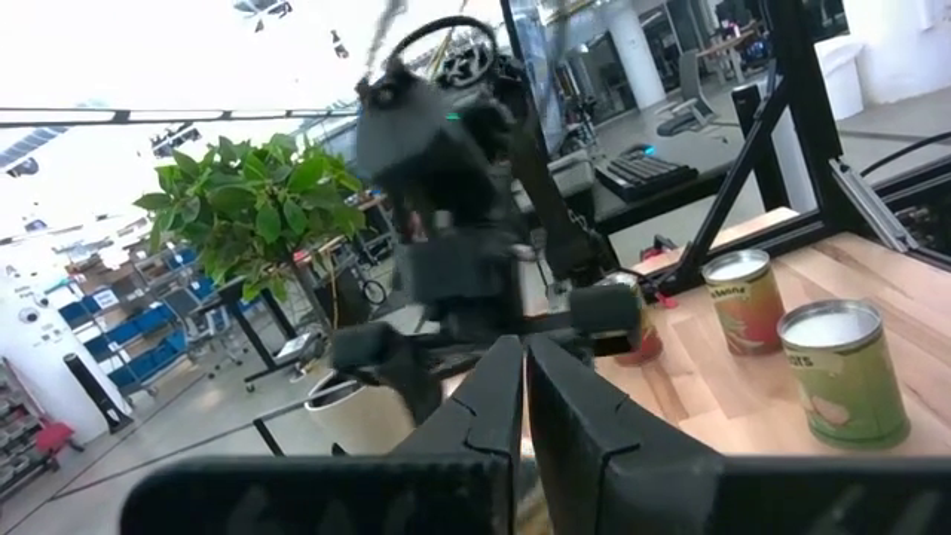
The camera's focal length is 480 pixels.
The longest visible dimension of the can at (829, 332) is 115 mm.
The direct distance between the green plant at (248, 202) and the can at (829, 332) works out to 532 mm.
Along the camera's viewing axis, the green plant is 494 mm out.
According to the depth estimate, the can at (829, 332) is 359 mm from the camera.
